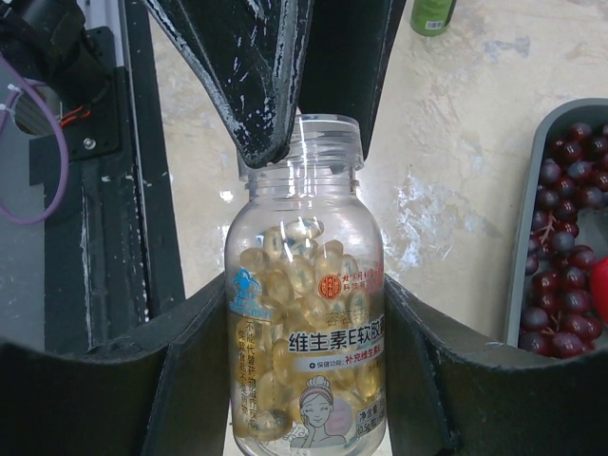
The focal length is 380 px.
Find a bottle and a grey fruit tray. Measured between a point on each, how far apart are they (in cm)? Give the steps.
Bottle: at (305, 256), depth ≈ 9.8 cm
Grey fruit tray: at (590, 111), depth ≈ 35.9 cm
Gap across the image ≈ 30.0 cm
Depth gap = 35.9 − 9.8 = 26.1 cm
Distance = √(gap across the image² + depth gap²) = √(30.0² + 26.1²) = 39.8 cm
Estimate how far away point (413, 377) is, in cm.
9.0
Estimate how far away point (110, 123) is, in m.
0.456
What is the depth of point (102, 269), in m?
0.408
